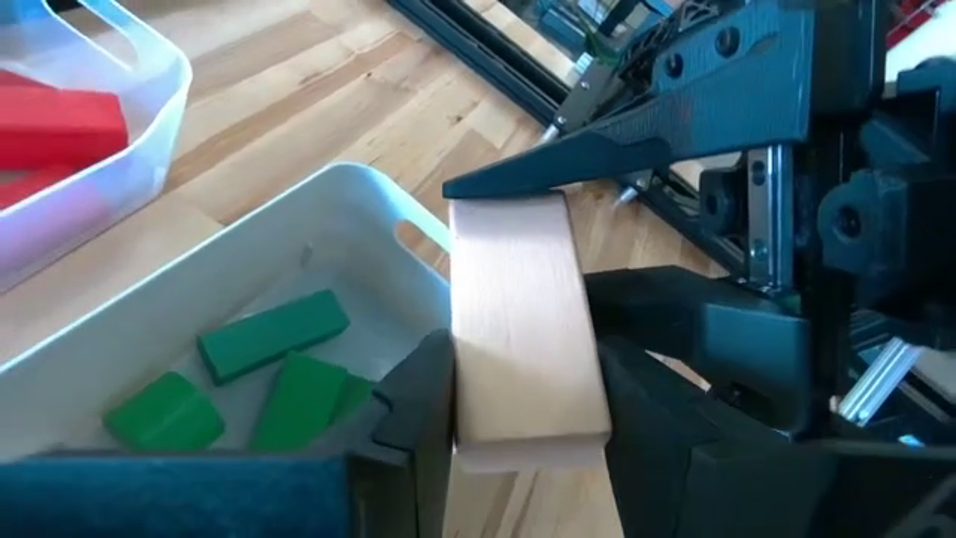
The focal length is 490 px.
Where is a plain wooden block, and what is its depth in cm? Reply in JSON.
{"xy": [532, 401], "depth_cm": 9.0}
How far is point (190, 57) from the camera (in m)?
0.344
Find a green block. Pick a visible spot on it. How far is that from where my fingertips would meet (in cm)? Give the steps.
Where the fingertips would meet: pixel (526, 358), depth ≈ 11.0 cm
Green block: pixel (247, 344), depth ≈ 24.2 cm
Forward = object depth - fingertip depth = 24.2 - 11.0 = 13.2 cm
Right of the fingertips ≈ -12.8 cm
Down from the fingertips ≈ 1.7 cm
Total distance = √(forward² + right² + down²) = √(13.2² + (-12.8)² + 1.7²) = 18.5 cm
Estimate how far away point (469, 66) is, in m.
0.521
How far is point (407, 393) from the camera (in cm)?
7.4
